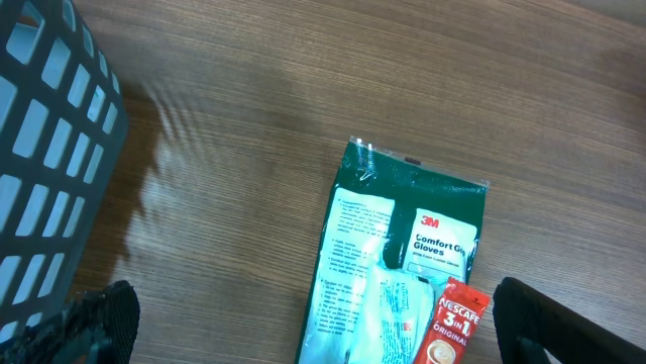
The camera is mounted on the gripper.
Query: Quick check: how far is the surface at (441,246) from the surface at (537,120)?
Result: 18.1 centimetres
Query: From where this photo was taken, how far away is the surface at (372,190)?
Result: 28.4 centimetres
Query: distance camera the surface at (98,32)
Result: 29.1 centimetres
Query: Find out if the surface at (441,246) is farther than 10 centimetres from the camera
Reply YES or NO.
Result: YES
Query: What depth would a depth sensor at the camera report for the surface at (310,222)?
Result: 28.3 centimetres
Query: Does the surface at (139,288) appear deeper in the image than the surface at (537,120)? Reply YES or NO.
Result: NO
